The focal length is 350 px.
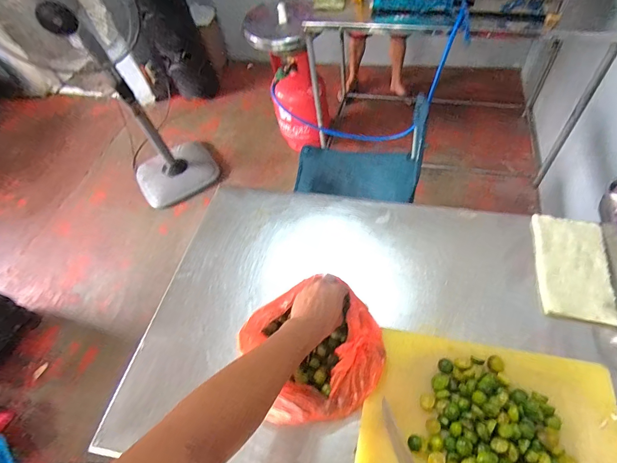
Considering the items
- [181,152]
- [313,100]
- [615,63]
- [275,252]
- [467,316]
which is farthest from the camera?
[181,152]

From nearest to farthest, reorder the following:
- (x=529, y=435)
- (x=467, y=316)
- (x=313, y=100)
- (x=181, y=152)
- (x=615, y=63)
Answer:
1. (x=529, y=435)
2. (x=467, y=316)
3. (x=615, y=63)
4. (x=313, y=100)
5. (x=181, y=152)

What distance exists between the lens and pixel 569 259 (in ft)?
2.227

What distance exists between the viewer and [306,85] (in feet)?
5.697

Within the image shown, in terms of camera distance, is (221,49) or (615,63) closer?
(615,63)

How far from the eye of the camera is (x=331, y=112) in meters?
2.175

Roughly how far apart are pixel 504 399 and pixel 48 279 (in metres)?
2.162

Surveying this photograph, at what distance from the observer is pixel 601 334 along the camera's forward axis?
2.107 ft

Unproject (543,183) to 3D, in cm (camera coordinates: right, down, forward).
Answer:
(115.1, -23.5, 162.4)

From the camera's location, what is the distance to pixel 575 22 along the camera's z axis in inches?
57.80

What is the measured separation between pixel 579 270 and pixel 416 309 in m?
0.337

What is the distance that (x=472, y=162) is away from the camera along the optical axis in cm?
182.8

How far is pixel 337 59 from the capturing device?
6.588ft

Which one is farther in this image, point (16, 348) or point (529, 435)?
point (16, 348)

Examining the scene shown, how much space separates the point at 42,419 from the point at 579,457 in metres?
1.870

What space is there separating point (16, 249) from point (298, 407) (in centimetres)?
219.0

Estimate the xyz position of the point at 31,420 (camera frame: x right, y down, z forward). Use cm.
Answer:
(-110.6, 76.3, 155.3)

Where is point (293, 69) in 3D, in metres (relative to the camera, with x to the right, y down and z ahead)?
(-0.063, -0.771, 1.703)

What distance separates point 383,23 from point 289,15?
0.474m

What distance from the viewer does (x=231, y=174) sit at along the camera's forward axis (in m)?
2.089

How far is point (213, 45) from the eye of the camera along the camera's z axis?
2354 mm

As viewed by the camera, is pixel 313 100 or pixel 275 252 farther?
pixel 313 100

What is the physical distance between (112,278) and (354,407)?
1.616 meters
